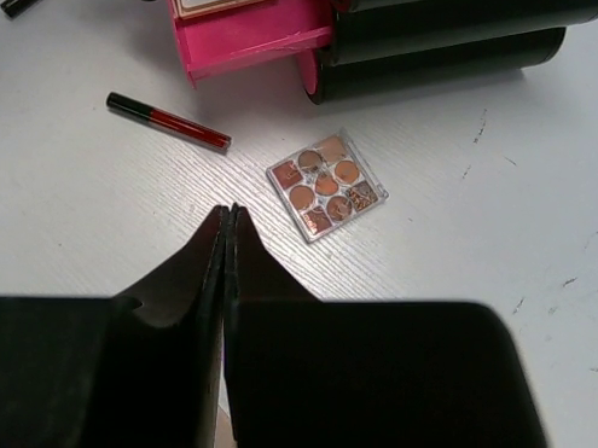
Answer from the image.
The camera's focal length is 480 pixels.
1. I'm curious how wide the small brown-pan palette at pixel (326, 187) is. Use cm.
7.0
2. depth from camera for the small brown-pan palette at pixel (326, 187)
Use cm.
36.3
